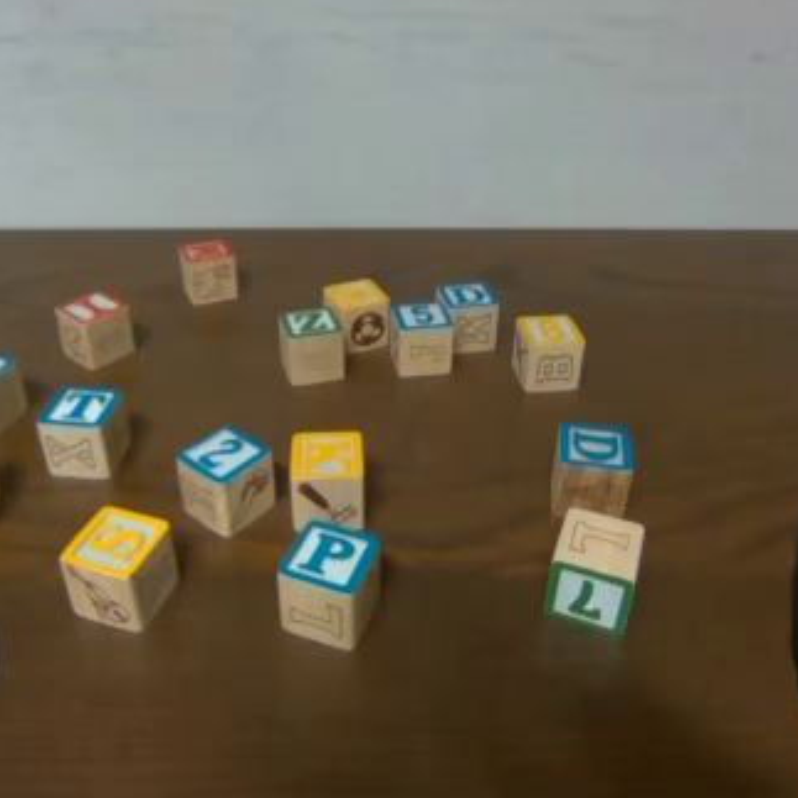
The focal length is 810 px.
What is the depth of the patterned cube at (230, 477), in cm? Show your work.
Actual span ≈ 4.4 cm
Endpoints: (185, 508), (268, 453)
Span in pixels = √((268 − 185)² + (508 − 453)²) = 100 px
Distance = focal length × actual span / span in pixels = 810 × 4.4 / 100 = 35.6 cm
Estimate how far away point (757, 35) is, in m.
0.564
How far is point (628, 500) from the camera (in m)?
0.368
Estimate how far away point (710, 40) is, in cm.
56.5
